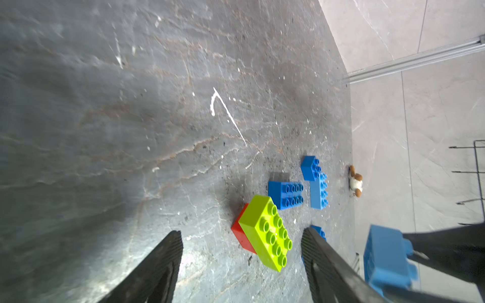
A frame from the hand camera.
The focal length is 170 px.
Estimate the straight-line distance from the gripper tips to the small red plastic brick at (239, 233). Answer: 3.0 inches.
